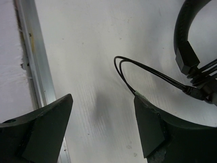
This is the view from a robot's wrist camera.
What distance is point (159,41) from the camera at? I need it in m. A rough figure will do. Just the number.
0.22

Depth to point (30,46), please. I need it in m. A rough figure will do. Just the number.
0.25

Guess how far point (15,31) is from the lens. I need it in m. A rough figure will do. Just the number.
0.25

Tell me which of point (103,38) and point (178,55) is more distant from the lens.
point (103,38)

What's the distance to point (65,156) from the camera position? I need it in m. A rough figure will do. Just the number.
0.22

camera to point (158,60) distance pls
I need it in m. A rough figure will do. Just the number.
0.22

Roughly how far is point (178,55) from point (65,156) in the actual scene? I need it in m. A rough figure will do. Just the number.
0.23

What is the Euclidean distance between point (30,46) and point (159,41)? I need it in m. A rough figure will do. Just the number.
0.23

